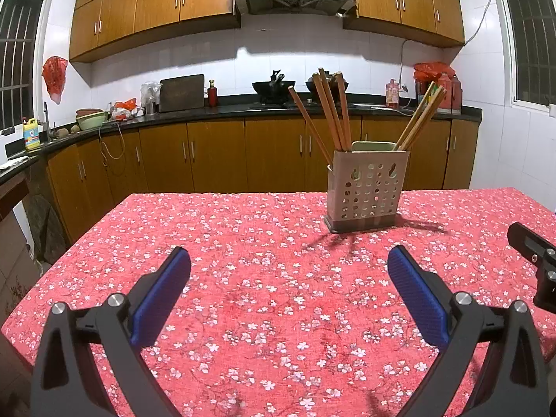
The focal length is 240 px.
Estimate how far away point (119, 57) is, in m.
1.643
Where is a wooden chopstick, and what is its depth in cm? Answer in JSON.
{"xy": [320, 93], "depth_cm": 29.6}
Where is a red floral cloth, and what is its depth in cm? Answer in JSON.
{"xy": [289, 325], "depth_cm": 22.5}
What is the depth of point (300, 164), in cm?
156.2
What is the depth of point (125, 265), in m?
0.291
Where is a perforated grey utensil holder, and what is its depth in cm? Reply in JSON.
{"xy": [365, 177], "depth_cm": 36.7}
